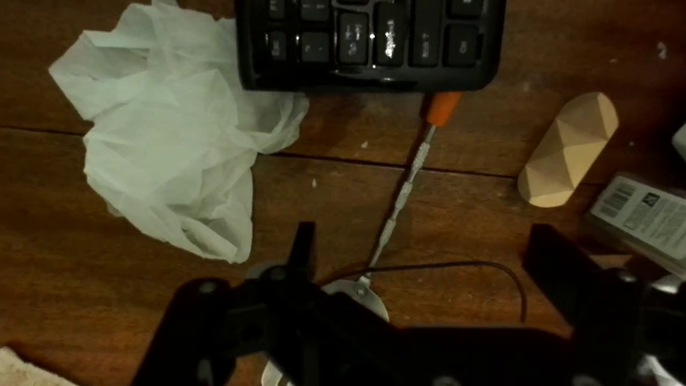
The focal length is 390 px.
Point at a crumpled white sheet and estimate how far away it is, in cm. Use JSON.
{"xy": [172, 134], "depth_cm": 21.6}
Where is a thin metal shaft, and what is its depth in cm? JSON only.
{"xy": [400, 203], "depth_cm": 25.7}
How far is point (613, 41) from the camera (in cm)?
24.2
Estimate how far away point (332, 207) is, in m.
0.259
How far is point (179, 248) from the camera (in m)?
0.257
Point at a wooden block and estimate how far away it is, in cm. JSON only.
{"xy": [567, 149], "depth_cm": 23.7}
